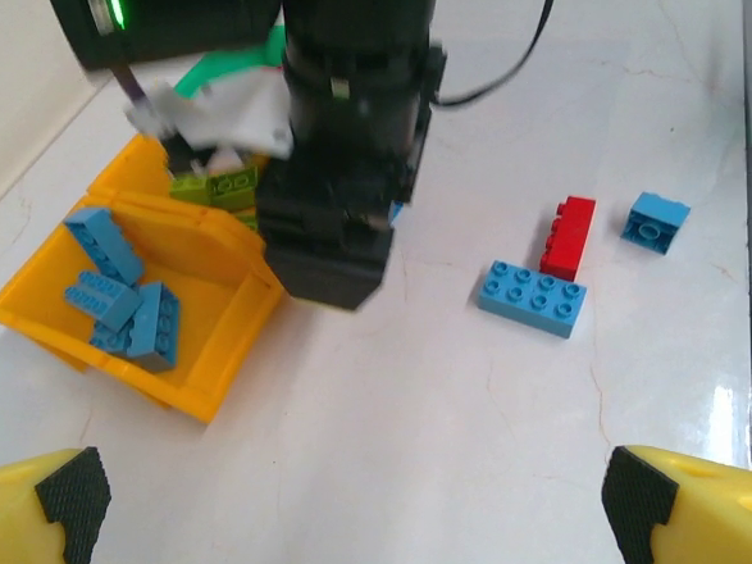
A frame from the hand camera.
**Straight-line distance from the fingertips of the gripper to the small blue lego at (656, 224): at most 82 centimetres? Answer in JSON.**
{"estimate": true}

**Do the gripper's fingertips sit more than 20 centimetres away from the red lego at (569, 236), measured in a straight line? Answer in JSON.**
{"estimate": true}

